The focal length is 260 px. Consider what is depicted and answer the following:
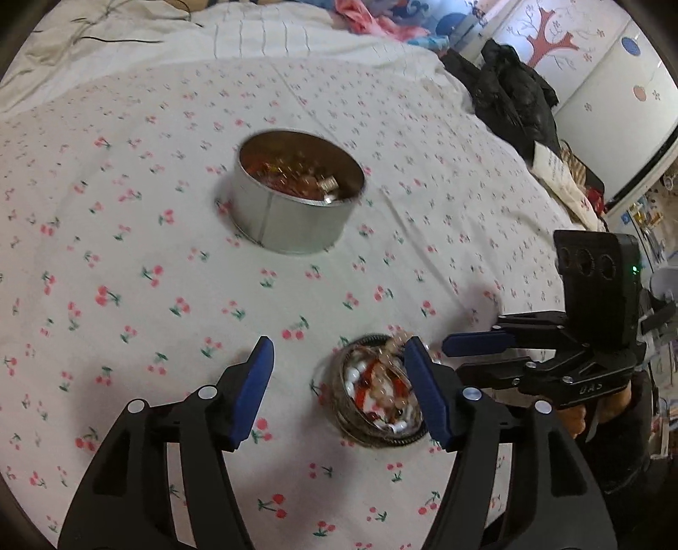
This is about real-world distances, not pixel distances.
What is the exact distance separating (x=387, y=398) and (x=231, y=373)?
10.9cm

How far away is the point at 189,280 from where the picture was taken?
142 mm

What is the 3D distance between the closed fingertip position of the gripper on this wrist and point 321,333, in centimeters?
3.5

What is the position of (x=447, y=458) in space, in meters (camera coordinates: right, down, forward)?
(0.075, 0.125, 0.135)

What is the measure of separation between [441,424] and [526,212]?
47.7cm

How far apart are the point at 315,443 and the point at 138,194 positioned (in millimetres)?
208

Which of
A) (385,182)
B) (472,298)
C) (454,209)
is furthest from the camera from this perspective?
(454,209)

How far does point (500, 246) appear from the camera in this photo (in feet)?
0.96

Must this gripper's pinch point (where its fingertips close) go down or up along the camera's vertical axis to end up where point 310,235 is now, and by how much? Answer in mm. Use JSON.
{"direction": "up", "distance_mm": 62}

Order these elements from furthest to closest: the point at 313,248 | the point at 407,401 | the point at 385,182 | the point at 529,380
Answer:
1. the point at 385,182
2. the point at 313,248
3. the point at 407,401
4. the point at 529,380

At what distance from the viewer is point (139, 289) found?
0.410ft

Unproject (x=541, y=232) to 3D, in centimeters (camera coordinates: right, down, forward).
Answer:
(37.9, -8.2, 37.1)

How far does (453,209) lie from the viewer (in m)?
0.29

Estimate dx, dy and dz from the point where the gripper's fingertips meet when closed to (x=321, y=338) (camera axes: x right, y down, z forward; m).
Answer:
(-0.009, 0.005, 0.032)

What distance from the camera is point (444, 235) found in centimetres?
26.6

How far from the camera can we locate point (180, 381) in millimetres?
115

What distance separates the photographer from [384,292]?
0.20 meters

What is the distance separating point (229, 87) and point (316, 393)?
0.36 meters

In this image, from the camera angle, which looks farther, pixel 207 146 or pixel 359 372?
pixel 207 146

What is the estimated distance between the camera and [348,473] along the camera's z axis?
0.382 ft

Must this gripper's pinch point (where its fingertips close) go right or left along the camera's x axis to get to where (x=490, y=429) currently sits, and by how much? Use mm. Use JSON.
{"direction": "right", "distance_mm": 43}

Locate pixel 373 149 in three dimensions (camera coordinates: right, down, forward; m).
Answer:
(0.043, -0.150, 0.283)

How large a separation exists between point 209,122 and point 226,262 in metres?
0.18

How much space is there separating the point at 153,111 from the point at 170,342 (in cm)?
25.3

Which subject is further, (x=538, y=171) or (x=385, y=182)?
(x=538, y=171)

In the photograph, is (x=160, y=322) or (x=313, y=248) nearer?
(x=160, y=322)

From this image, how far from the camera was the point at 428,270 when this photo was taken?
230 millimetres
